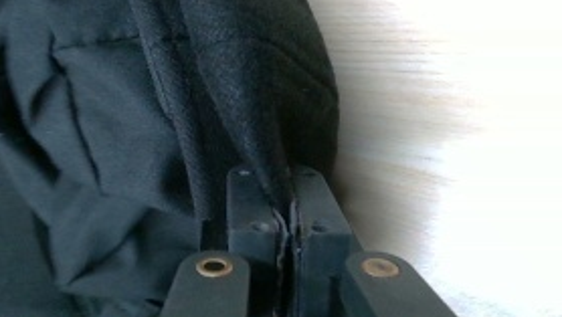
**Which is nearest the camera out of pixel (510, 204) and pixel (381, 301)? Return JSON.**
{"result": "pixel (381, 301)"}

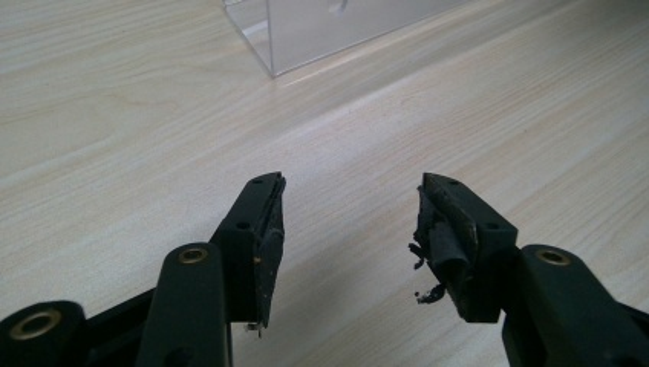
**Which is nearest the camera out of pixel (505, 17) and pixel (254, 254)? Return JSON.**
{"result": "pixel (254, 254)"}

